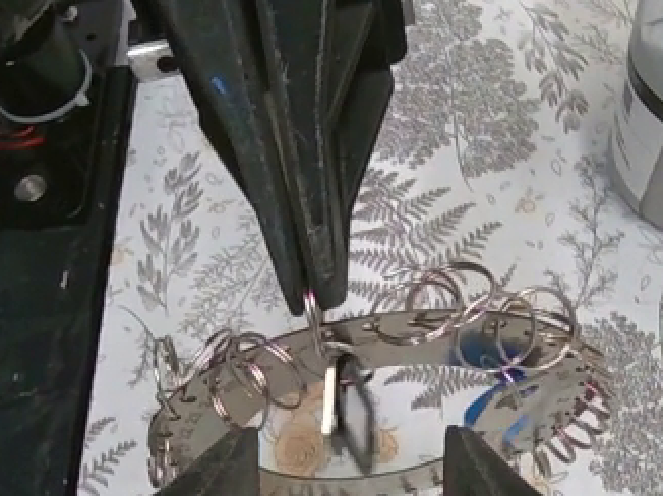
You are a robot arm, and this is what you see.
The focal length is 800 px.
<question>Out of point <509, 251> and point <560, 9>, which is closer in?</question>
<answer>point <509, 251></answer>
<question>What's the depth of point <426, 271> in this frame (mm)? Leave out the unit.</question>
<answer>439</answer>
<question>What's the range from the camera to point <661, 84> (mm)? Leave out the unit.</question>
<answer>361</answer>
